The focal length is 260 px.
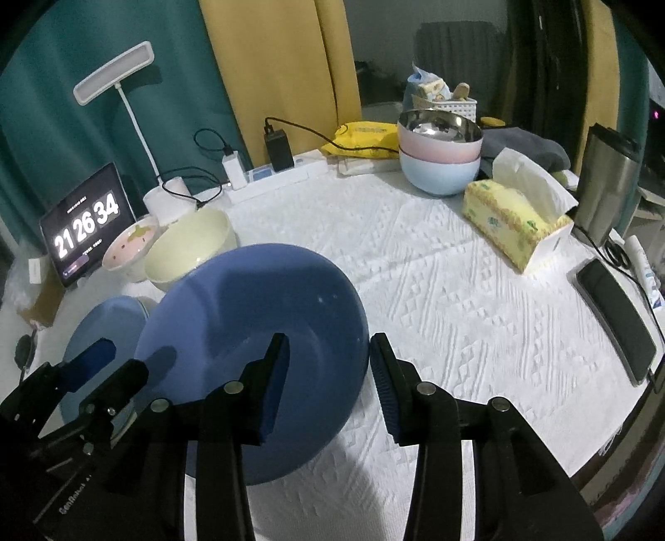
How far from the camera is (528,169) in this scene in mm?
195

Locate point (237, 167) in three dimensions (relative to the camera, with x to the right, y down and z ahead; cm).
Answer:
(-15.1, -17.2, 37.9)

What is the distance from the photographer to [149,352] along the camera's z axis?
0.461 ft

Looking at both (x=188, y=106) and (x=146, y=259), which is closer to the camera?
(x=146, y=259)

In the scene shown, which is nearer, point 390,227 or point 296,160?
point 390,227

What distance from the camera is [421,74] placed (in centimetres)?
34.4

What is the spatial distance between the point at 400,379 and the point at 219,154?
0.51 meters

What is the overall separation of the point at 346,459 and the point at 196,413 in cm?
13.5

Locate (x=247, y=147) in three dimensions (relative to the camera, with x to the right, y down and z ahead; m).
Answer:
(-0.156, -0.235, 0.429)

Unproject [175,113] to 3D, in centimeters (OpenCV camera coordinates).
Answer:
(-28.5, -29.2, 34.2)

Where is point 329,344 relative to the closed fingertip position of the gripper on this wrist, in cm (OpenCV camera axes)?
(-0.1, 1.6, 5.0)

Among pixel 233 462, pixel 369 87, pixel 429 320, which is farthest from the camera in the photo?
pixel 369 87

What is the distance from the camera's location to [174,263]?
0.949 ft

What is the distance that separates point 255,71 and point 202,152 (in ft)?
0.63

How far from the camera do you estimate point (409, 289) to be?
0.24 meters

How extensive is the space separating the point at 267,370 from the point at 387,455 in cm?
13.1

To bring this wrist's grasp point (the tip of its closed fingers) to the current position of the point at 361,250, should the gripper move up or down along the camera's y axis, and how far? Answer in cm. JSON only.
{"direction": "up", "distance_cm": 6.0}

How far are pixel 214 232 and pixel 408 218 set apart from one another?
0.25m

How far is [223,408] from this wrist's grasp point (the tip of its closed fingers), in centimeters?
7.2

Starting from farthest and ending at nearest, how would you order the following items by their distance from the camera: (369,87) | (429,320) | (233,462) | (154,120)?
(369,87), (154,120), (429,320), (233,462)

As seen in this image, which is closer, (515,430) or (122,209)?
(515,430)

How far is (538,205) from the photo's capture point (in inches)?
7.73

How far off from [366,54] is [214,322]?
2.367ft

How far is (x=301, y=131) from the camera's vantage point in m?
0.42

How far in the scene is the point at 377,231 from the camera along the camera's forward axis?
0.31 meters

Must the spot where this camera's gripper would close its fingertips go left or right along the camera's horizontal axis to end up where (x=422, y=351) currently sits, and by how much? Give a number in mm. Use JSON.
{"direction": "right", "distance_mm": 77}

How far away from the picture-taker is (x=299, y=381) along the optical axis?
18.4cm
